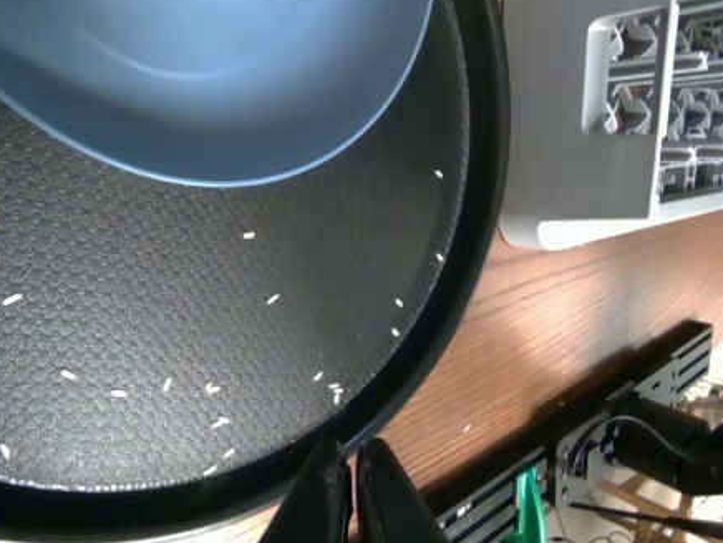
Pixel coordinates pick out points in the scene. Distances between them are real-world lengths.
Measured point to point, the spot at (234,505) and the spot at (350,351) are 9.9cm apart.
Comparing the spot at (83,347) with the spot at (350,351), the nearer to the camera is the spot at (83,347).
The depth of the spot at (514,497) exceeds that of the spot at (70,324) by 18.9cm.
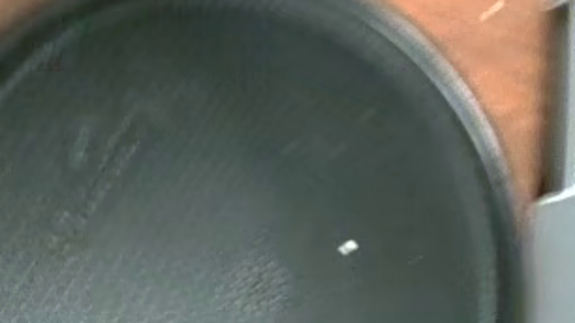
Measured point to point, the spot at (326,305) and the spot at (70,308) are 13.9cm apart.
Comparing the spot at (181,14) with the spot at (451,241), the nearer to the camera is the spot at (181,14).
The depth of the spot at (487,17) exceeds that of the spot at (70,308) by 15.8cm.
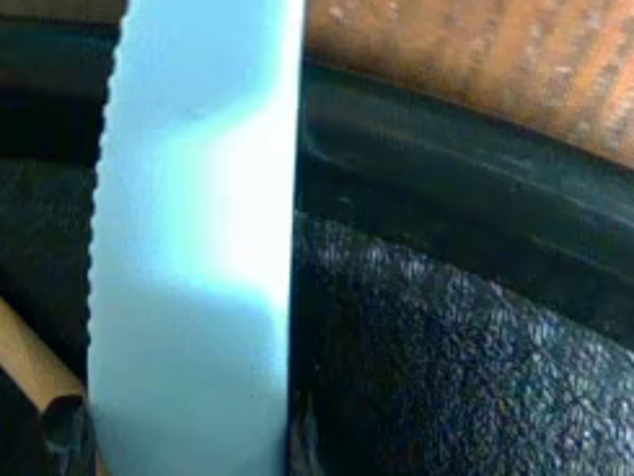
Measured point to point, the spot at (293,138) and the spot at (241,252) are 1.3cm apart.
